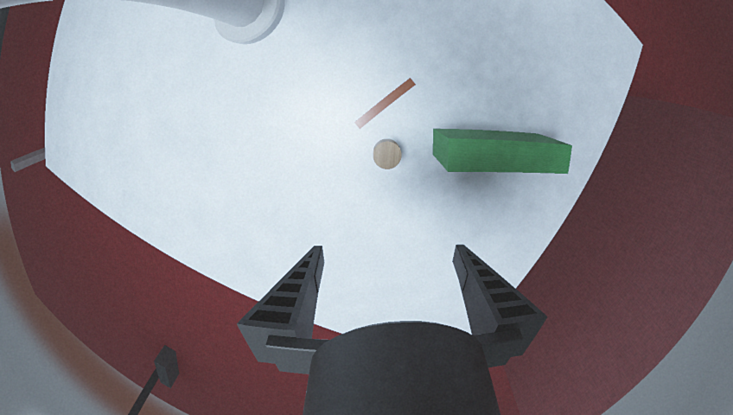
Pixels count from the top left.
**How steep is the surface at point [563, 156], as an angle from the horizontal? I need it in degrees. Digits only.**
0

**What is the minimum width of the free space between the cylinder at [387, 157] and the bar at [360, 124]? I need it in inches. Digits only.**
1.0

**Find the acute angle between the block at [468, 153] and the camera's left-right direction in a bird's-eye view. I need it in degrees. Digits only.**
2

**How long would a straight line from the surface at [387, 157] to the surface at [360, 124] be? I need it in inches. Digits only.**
2.0

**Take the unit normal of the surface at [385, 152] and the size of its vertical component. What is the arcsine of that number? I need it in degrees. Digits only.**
90

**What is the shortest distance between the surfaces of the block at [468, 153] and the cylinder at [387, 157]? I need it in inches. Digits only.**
1.6

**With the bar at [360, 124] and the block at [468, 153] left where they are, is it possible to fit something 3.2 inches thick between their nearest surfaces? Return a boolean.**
false

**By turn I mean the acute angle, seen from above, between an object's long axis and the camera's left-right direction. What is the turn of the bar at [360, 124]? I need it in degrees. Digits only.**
40

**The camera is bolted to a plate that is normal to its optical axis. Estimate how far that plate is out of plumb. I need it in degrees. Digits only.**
67

